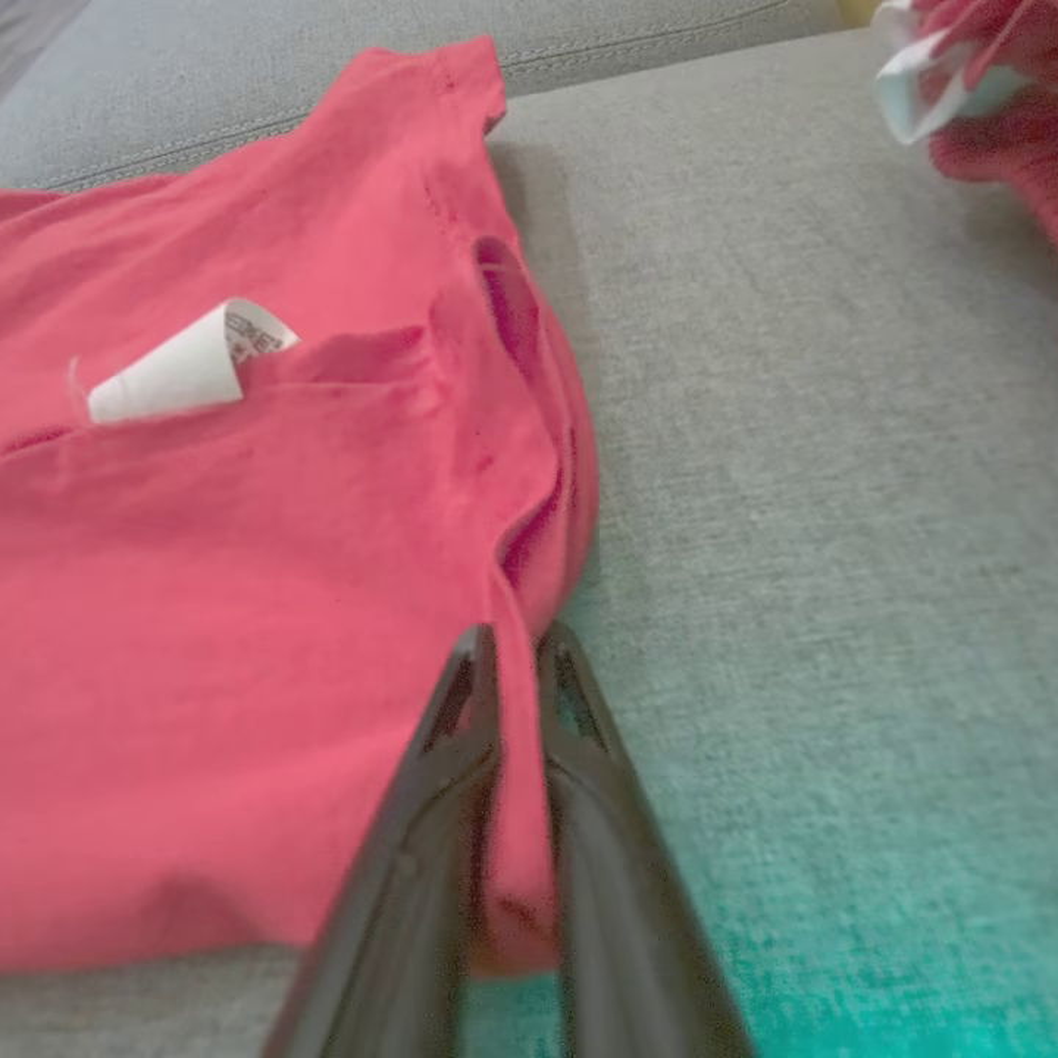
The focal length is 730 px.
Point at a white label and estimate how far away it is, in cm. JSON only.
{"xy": [182, 379], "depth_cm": 12.7}
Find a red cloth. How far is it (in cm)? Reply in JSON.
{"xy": [6, 651], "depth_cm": 11.3}
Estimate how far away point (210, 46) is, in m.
0.40
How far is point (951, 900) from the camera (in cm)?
7.7
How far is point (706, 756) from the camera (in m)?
0.09
